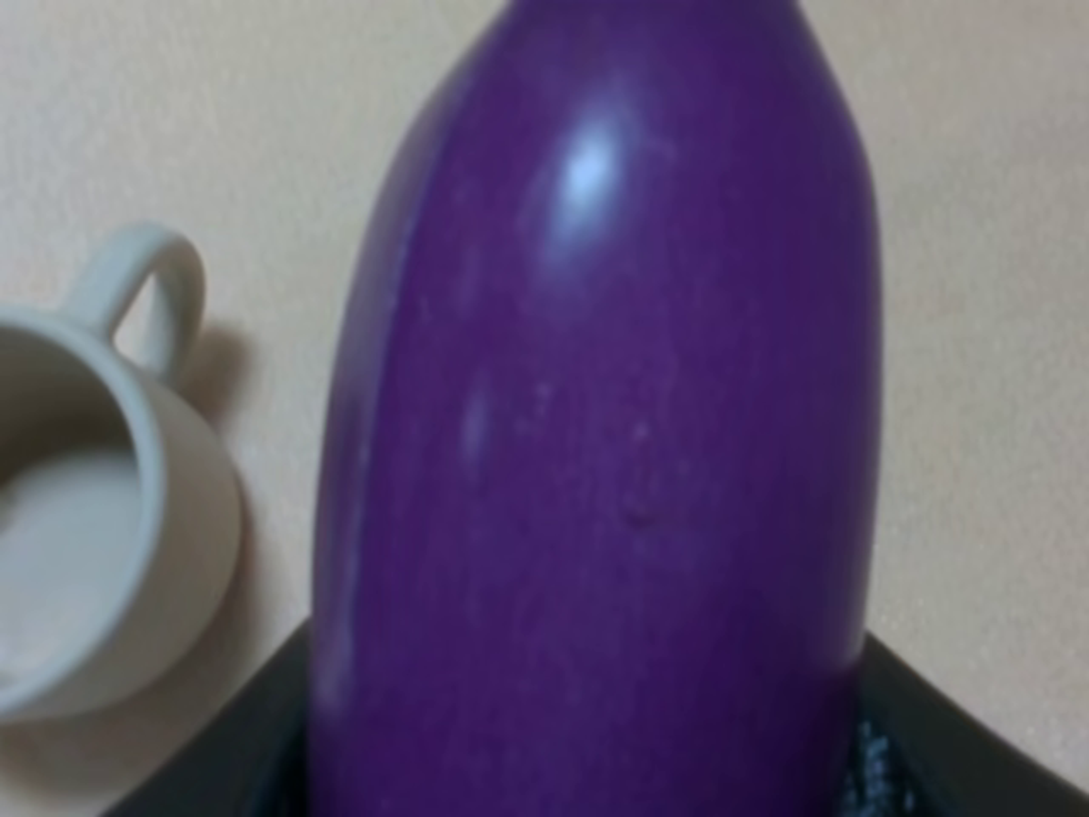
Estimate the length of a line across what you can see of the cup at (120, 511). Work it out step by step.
True span ≈ 6.4 cm
Endpoints: (120, 232), (120, 698)
Span in the image = 698 - 232 = 466 px
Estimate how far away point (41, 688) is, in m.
0.117
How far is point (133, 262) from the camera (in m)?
0.141
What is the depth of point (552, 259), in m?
0.068
